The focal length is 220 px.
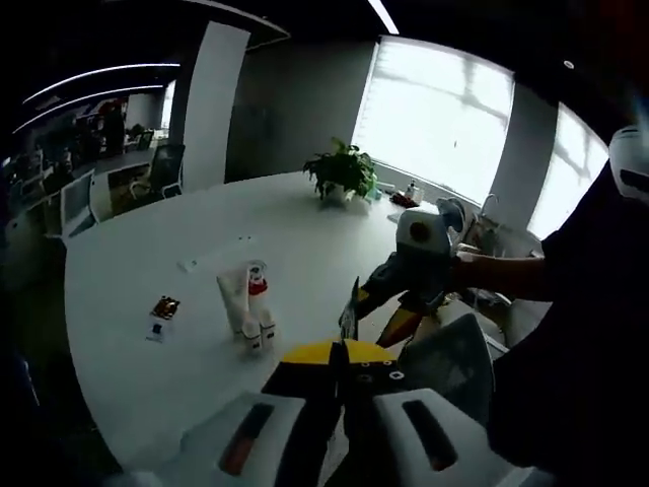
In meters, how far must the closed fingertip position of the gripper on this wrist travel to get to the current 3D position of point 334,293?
0.462

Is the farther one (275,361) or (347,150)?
(347,150)

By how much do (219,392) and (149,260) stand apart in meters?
0.468

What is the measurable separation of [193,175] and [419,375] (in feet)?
10.025

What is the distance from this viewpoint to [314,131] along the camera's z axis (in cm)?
259.9

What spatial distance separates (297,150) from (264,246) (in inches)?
98.96

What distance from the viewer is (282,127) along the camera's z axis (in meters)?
2.784

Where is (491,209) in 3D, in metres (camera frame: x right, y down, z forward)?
(1.807, -0.379, 1.849)

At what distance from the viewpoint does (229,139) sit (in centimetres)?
332.9

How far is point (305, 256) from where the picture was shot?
70.2cm

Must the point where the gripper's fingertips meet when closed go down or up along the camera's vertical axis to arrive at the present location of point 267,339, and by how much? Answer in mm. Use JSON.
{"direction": "down", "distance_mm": 130}

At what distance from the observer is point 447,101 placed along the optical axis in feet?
5.684

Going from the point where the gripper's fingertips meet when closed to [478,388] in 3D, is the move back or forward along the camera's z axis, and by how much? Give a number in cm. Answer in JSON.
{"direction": "forward", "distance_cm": 10.2}

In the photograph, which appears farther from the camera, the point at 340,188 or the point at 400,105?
the point at 400,105

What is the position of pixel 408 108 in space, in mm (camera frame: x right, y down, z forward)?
(928, -1577, 2002)

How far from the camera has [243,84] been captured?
2782 millimetres

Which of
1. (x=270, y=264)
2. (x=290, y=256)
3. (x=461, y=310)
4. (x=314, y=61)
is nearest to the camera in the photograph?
(x=270, y=264)

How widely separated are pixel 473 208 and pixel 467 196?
0.151 meters

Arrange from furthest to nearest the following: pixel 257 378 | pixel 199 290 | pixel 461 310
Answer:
pixel 461 310 > pixel 199 290 > pixel 257 378

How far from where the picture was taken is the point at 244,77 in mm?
2725

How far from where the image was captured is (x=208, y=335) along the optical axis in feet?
1.214

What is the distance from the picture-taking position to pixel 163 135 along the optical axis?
348.9 centimetres

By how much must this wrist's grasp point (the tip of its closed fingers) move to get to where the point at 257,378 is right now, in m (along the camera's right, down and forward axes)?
(-0.130, 0.201, 0.200)

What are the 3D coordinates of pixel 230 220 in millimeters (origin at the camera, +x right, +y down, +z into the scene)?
(-392, -92, 794)

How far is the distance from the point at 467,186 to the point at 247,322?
2521 millimetres

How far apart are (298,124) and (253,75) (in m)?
1.483

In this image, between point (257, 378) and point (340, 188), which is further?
point (340, 188)
